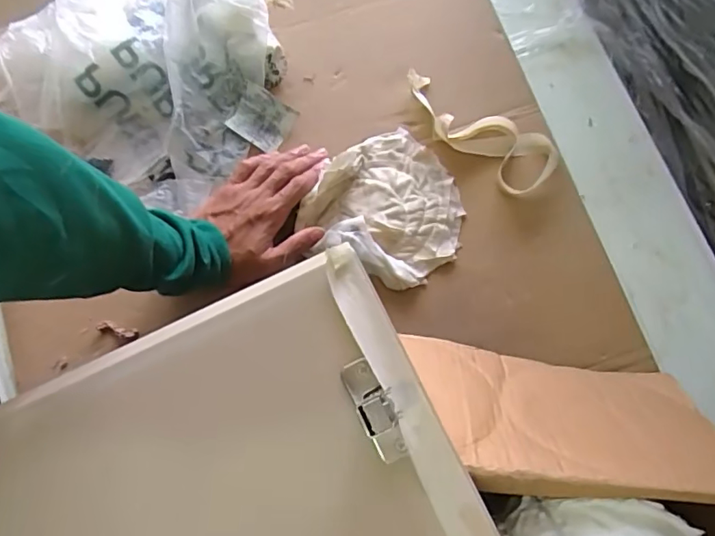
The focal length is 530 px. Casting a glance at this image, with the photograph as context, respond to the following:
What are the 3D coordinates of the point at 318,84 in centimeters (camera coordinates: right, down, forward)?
(-4.5, -21.0, 60.8)

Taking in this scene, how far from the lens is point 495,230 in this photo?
22.51 inches

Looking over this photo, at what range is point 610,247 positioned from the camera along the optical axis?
0.571 metres

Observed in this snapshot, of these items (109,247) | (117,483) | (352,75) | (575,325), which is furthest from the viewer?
(352,75)

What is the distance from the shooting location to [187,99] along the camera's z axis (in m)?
0.560

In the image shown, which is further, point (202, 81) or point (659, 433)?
point (202, 81)

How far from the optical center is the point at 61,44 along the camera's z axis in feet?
1.863

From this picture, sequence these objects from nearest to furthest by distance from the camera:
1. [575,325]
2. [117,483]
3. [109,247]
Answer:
[117,483]
[109,247]
[575,325]

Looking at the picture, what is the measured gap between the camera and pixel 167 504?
1.016 ft

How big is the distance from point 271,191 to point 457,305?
0.739 ft

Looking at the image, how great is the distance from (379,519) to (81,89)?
20.66 inches

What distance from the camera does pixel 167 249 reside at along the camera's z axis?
440 millimetres

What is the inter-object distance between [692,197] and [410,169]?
349mm

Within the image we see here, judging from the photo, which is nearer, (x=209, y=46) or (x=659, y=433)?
(x=659, y=433)

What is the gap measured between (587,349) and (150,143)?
51.1cm

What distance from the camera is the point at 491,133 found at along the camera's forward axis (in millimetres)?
588

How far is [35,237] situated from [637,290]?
0.558 metres

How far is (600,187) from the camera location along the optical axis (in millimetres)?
585

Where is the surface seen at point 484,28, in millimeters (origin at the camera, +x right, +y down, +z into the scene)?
(150, -283, 625)

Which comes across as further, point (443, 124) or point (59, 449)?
point (443, 124)

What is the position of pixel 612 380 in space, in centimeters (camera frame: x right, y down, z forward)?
(22.3, 9.9, 46.3)

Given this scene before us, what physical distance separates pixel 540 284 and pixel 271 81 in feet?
1.216

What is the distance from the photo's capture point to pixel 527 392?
428 mm
